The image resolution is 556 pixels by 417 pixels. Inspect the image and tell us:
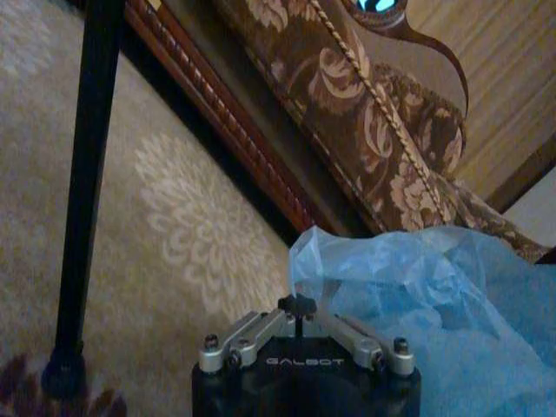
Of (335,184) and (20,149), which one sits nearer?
(20,149)

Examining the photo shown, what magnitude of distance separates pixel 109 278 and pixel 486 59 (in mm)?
2887

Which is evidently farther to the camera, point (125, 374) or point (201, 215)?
point (201, 215)

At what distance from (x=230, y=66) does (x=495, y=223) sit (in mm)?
1308

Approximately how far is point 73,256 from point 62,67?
433 millimetres

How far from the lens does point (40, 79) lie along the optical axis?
0.452 m

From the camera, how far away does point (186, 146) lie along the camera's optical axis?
2.475ft

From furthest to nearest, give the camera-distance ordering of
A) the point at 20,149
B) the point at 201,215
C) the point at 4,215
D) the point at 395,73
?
the point at 395,73, the point at 201,215, the point at 20,149, the point at 4,215

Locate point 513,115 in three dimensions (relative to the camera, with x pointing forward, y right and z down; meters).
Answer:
(2.532, 2.095, -0.657)

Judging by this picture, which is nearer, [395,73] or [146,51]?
[146,51]

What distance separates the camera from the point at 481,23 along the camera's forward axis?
2.188 meters

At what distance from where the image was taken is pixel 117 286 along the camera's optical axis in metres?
0.383

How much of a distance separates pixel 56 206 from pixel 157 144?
297 mm

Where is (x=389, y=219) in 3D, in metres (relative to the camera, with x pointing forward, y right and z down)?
(0.822, 0.314, 0.016)

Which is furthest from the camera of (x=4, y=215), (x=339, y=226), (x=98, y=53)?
(x=339, y=226)

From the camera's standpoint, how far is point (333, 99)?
69.3 centimetres

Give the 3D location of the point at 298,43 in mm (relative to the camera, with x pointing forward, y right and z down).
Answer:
(639, 38, -287)

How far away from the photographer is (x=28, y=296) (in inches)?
11.50

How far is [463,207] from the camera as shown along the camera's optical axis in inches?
46.07

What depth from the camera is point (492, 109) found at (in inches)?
97.57

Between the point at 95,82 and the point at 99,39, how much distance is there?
2.1 centimetres

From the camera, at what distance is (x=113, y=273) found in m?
0.388

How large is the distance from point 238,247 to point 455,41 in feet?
7.757
